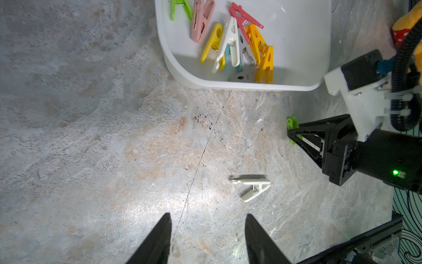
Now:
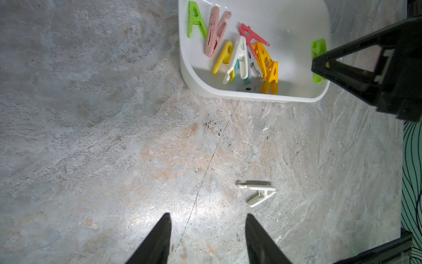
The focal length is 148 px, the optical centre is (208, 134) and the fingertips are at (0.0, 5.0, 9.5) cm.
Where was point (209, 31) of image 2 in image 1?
[195, 12]
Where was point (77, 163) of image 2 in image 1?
[52, 167]
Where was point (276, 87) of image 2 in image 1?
[271, 75]
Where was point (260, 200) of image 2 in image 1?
[255, 195]
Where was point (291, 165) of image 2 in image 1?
[287, 157]
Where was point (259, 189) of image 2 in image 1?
[254, 183]
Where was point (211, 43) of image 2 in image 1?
[197, 26]
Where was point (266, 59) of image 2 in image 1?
[259, 44]
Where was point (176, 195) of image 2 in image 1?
[166, 195]
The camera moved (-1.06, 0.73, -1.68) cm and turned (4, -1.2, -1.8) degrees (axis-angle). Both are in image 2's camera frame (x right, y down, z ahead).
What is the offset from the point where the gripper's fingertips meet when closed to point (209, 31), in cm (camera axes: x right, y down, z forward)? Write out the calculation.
Match in image 1: (195, 12)
Lens distortion: small
Without the rotation = (195, 12) rotated by (-4, 1.2, 1.8) degrees = (202, 28)
Disparity in x = 202 - 209 = -7 px, too small to triangulate
Estimated depth ≈ 22.2 cm
Right of the camera ≈ 0.2 cm
Down from the camera ≈ -14.5 cm
From the fingertips = (right, down, depth) - fingertips = (0.2, -14.5, 22.2) - (0.0, 5.0, 9.5) = (0.2, -19.5, 12.7) cm
Would closing now pinch that exact spot? no
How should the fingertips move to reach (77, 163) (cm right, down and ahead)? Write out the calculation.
Match in image 1: (52, 167)
Lens distortion: small
Without the rotation = (52, 167) rotated by (-4, 1.2, 1.8) degrees = (55, 172)
Disparity in x = 55 - 77 = -22 px
Pixels from centre = 55 - 208 = -153 px
Depth = (focal length × move right - pixels from centre × move ahead) / disparity = (148 × (-1.06) - (-153) × (-1.68)) / (-22) = (-156.88 - 257.04) / (-22) = -413.92 / (-22) = 18.8 cm
Right of the camera ≈ -16.6 cm
Down from the camera ≈ 3.4 cm
From the fingertips = (right, down, depth) - fingertips = (-16.6, 3.4, 18.8) - (0.0, 5.0, 9.5) = (-16.6, -1.6, 9.3) cm
Would closing now pinch that exact spot? no
